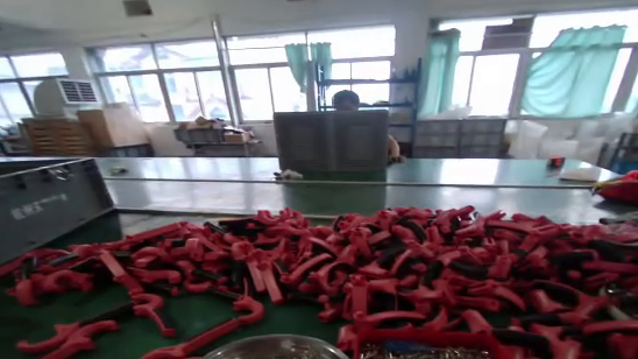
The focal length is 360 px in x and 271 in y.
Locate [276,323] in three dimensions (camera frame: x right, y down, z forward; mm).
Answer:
(-68, 294, 518)

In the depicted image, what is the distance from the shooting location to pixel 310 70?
6.15m

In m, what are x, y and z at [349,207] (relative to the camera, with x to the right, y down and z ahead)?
(0.137, 0.167, 1.574)

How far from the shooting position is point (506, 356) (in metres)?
0.35

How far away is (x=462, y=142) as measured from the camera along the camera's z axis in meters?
5.07

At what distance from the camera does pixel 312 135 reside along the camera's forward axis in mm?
2104

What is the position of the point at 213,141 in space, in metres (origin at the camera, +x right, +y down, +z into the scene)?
(-1.879, -0.827, 7.083)

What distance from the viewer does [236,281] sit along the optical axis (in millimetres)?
621

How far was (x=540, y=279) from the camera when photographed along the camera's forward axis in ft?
1.84

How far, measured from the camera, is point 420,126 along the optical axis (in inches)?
221.22

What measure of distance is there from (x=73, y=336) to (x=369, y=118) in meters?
1.77

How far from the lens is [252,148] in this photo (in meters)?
6.24

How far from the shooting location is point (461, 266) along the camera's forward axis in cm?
51.1
